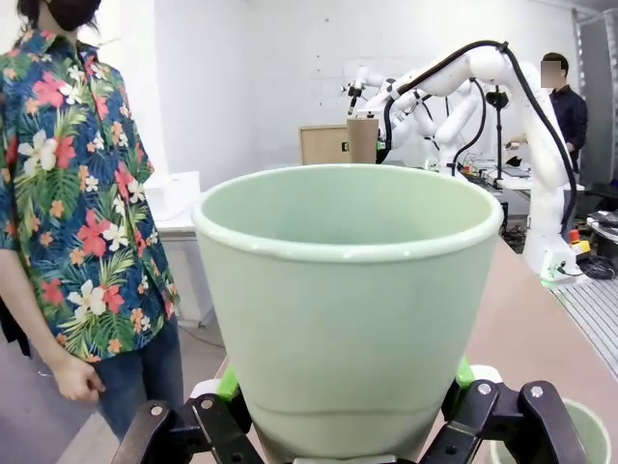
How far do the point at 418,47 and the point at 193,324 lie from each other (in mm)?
3380

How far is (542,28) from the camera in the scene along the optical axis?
2929 millimetres

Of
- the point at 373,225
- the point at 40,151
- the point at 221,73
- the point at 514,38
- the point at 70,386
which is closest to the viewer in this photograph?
the point at 373,225

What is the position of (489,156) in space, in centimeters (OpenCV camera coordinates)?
(161.4, -76.2, 285.8)

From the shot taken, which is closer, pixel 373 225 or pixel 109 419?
pixel 373 225

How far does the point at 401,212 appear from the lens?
0.388 ft

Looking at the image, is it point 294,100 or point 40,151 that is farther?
point 294,100

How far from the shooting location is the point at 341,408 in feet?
0.25

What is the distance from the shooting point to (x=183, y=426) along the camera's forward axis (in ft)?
0.28

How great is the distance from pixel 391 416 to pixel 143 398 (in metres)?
0.83

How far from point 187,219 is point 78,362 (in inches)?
32.87

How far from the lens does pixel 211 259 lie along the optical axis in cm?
7.1

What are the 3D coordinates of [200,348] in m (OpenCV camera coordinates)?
(-0.662, 0.643, 1.933)

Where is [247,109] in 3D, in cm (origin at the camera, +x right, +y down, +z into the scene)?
(-64.9, -130.5, 331.7)

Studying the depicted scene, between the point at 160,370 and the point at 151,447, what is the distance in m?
0.83

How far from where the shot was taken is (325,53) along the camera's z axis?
10.788ft

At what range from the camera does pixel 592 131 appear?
3.12 metres

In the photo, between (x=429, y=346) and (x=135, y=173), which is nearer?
(x=429, y=346)

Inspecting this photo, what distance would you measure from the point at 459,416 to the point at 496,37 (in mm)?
4277

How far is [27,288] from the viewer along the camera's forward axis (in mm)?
470

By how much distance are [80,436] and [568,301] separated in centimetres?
201.3

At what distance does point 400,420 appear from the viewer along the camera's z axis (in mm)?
81

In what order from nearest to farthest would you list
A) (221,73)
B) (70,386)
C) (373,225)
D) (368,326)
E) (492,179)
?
(368,326) < (373,225) < (70,386) < (492,179) < (221,73)
